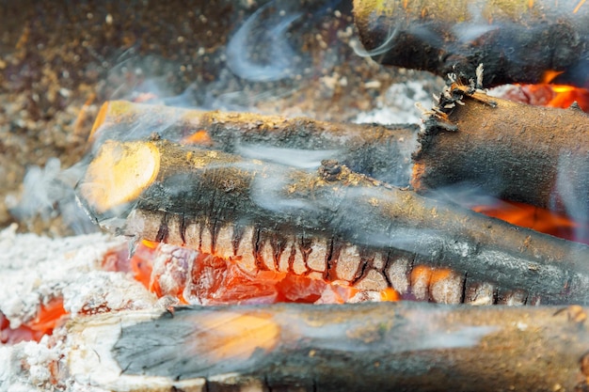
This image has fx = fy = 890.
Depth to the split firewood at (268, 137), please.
73.3 centimeters
